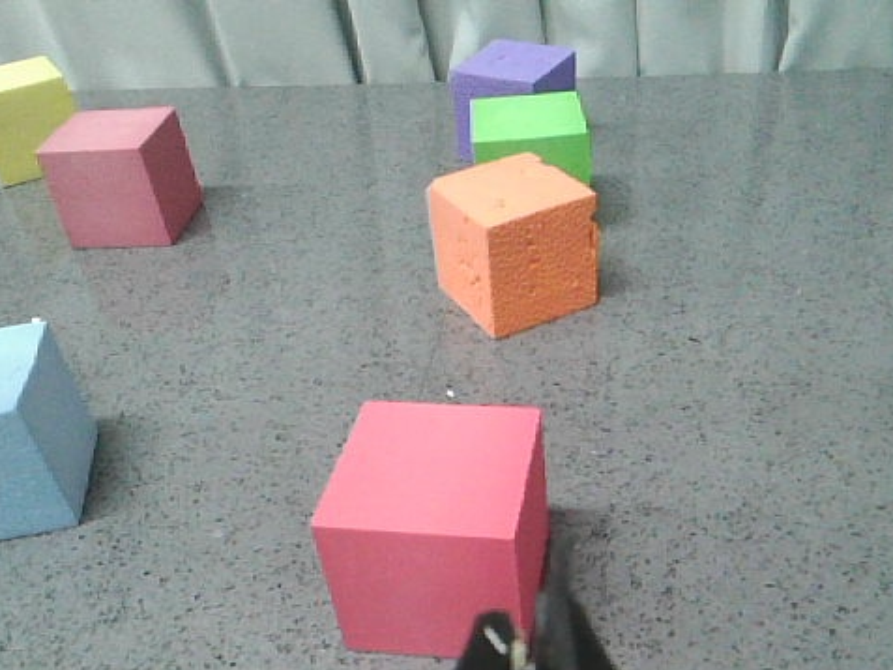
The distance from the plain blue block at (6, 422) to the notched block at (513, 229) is 8.6 inches.
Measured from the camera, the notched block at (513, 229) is 16.4 inches away.
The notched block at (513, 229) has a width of 3.3 inches.
